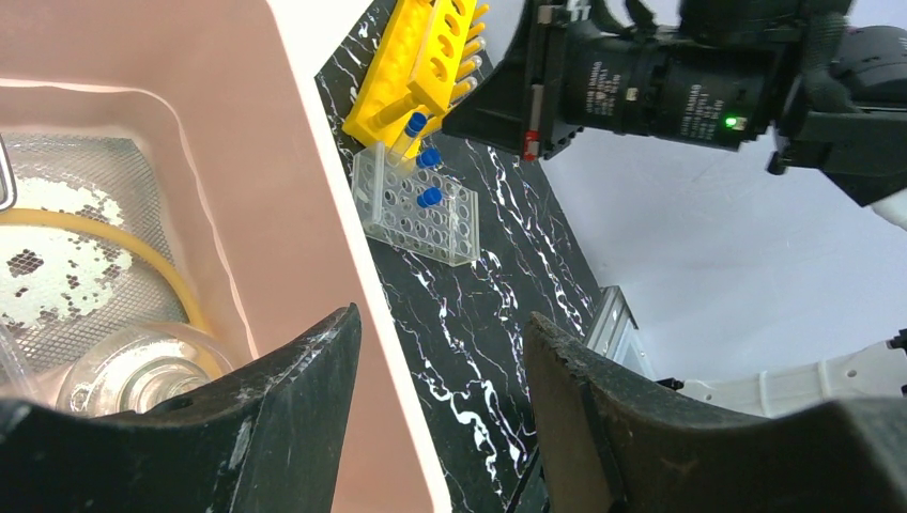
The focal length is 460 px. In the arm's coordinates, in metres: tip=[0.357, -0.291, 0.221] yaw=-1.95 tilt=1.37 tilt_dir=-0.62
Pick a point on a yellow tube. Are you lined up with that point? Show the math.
Yellow tube: pixel (29, 219)
Going straight down, the gripper lands at: (194, 373)
Gap right in the picture: about -0.094 m
Gap up in the picture: about 0.060 m
Picture right, in the arm's axes = (cos(yaw), sin(yaw)) = (cos(-1.95), sin(-1.95)) = (-0.370, -0.929)
Picture up, in the arm's axes = (-sin(yaw), cos(yaw)) = (0.929, -0.370)
Move = gap right * picture right + gap up * picture up = -0.094 * (-0.370, -0.929) + 0.060 * (0.929, -0.370) = (0.091, 0.065) m
Goal = tip + move = (0.357, -0.291) + (0.091, 0.065) = (0.448, -0.226) m
Length of the move = sqrt(0.091^2 + 0.065^2) = 0.112 m
Lined up (within 0.02 m)? 0.112 >= 0.02, so no
